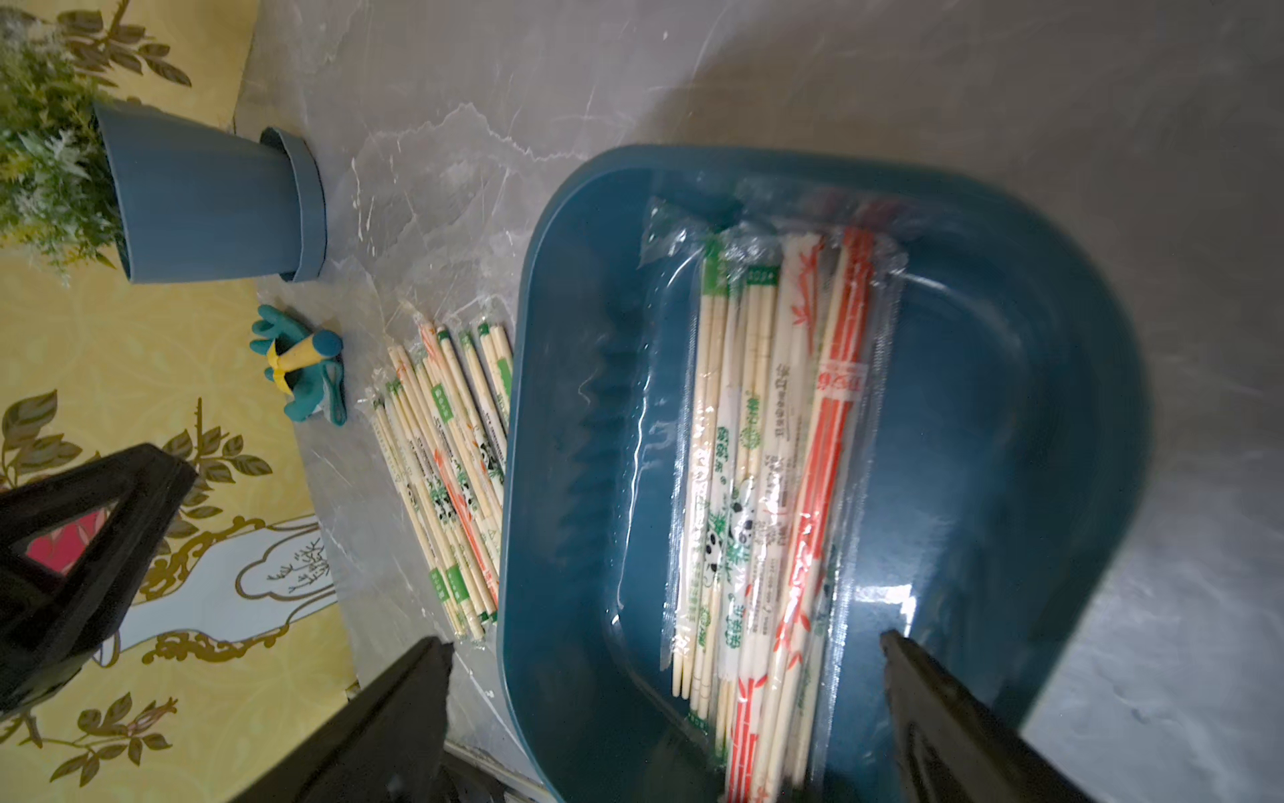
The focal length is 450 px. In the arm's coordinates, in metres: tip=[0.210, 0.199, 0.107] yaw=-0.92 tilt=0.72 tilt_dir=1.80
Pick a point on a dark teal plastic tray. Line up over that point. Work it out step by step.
Dark teal plastic tray: at (1014, 436)
Spot straight below the gripper: (800, 519)
Error right in the picture ≈ 0.055 m
Error up in the picture ≈ 0.035 m
Picture right, in the arm's axes = (cos(yaw), sin(yaw)) = (cos(-0.92), sin(-0.92)) = (0.606, -0.796)
Picture up, in the arm's axes = (-sin(yaw), cos(yaw)) = (0.796, 0.606)
Move = error right * picture right + error up * picture up = 0.055 * (0.606, -0.796) + 0.035 * (0.796, 0.606) = (0.061, -0.023) m
Goal = tip + move = (0.210, 0.199) + (0.061, -0.023) = (0.271, 0.176) m
Distance to move = sqrt(0.061^2 + (-0.023)^2) = 0.065 m
Lined up before the move (within 0.02 m)? 0.065 >= 0.02, so no
